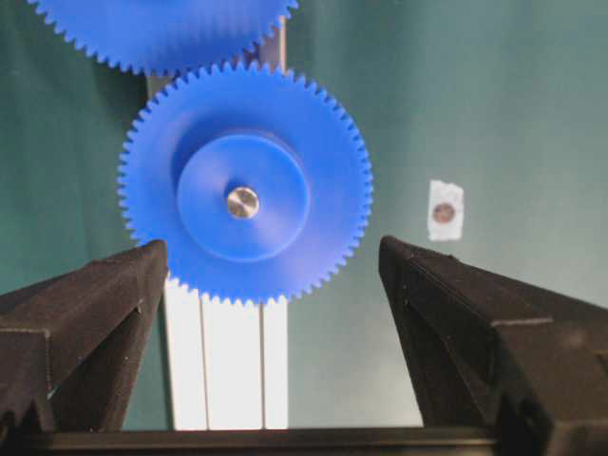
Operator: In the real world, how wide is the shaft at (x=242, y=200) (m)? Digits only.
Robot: 0.011
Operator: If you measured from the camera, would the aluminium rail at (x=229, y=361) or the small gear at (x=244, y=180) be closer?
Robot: small gear
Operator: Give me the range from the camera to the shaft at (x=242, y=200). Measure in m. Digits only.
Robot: 0.228
